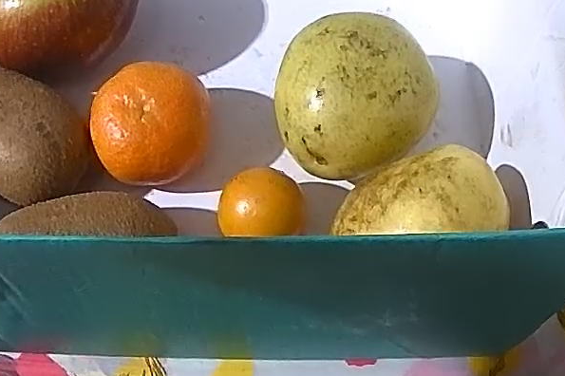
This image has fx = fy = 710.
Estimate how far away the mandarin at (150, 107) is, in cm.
25.0
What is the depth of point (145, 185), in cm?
25.6
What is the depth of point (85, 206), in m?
0.217
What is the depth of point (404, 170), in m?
0.219
